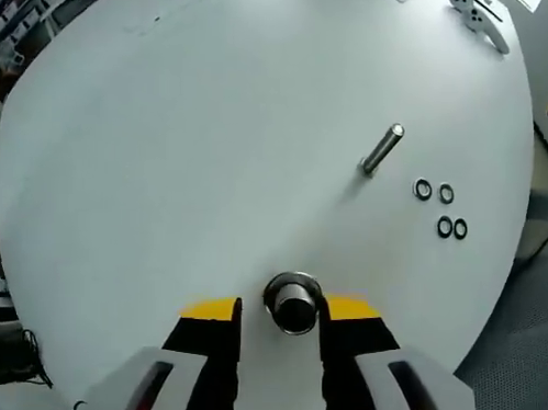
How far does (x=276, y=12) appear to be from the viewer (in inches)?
9.23

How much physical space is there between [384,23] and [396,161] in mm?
236

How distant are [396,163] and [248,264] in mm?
146

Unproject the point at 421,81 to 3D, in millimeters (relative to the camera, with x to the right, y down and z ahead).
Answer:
(170, -140, 199)

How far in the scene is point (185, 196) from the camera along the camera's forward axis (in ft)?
0.58

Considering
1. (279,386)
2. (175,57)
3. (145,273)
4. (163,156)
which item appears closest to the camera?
(279,386)

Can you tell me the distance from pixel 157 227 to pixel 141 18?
0.39 metres

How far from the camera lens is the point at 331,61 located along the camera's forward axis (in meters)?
0.21

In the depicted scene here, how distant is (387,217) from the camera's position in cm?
16.6

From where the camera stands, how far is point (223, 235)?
0.17 m

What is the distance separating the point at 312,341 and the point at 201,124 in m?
0.20

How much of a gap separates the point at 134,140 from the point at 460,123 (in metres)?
0.35

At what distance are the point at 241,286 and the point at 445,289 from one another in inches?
6.69

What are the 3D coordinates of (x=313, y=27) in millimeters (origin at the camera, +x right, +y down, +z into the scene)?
(48, -219, 223)

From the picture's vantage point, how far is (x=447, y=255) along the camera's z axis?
0.15 metres

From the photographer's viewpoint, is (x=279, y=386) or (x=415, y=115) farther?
(x=415, y=115)

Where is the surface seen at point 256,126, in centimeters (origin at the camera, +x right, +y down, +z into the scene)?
(-1.5, -6.6, 18.9)

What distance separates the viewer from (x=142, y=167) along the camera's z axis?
0.18 m

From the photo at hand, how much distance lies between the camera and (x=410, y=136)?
0.18m

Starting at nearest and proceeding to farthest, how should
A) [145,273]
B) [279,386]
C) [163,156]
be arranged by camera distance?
[279,386]
[145,273]
[163,156]

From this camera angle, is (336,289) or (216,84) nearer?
(336,289)

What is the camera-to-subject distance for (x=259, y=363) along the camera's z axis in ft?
0.47

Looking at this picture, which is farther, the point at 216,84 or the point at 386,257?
the point at 216,84
